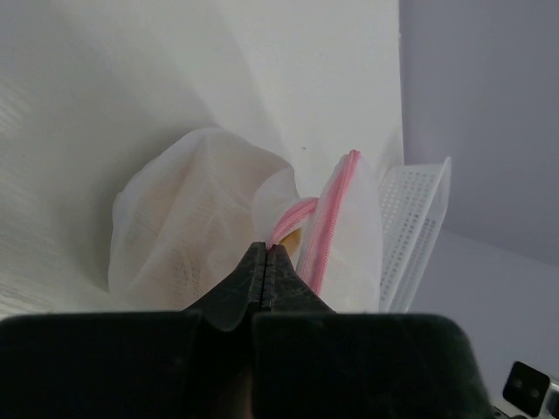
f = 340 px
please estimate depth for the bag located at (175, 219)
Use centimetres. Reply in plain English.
I'd estimate 22.3 centimetres.
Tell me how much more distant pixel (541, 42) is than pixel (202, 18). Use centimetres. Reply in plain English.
Pixel (541, 42) is 22.3 centimetres farther back.
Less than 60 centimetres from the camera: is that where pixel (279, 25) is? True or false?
true
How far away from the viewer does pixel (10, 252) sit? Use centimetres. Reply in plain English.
Around 17.3 centimetres.
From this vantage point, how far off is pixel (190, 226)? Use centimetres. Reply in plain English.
Close to 22.1 centimetres.
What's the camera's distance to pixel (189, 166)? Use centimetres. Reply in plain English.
I'd say 23.3 centimetres.
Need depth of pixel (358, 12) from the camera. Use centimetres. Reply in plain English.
Approximately 39.7 centimetres.
